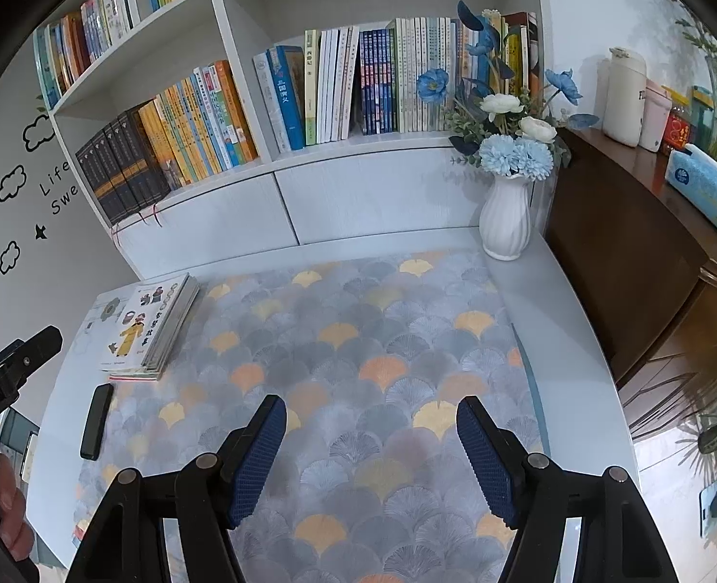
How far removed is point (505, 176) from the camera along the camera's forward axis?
1.183 feet

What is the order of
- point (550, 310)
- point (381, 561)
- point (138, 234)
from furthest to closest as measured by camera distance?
point (138, 234) > point (550, 310) > point (381, 561)

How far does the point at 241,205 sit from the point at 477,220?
18.34 inches

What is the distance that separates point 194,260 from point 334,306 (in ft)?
1.35

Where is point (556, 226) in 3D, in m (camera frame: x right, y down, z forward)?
(0.366, -0.131, 0.457)

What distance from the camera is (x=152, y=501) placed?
0.05 meters

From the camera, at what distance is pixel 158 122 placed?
1.411ft

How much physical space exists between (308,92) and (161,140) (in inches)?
12.65

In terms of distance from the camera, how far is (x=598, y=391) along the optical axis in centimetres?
28.0

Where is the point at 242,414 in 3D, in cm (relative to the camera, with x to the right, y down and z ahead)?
(-15.6, 15.9, 34.8)

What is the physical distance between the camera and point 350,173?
499 mm

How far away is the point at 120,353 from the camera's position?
0.40 m

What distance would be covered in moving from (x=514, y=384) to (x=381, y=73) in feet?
1.69

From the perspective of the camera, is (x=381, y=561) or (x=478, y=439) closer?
(x=478, y=439)

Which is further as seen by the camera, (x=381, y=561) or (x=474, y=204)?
(x=474, y=204)

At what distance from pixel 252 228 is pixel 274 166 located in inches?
5.93

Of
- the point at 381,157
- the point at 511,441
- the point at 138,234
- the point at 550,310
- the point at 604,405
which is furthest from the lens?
the point at 138,234

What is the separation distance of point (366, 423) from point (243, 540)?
0.692ft

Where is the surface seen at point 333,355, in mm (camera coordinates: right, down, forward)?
(-34, 85, 391)

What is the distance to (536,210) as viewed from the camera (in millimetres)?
496

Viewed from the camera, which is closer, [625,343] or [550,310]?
[625,343]

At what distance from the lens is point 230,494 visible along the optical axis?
0.06 m

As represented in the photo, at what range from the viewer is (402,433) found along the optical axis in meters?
0.30
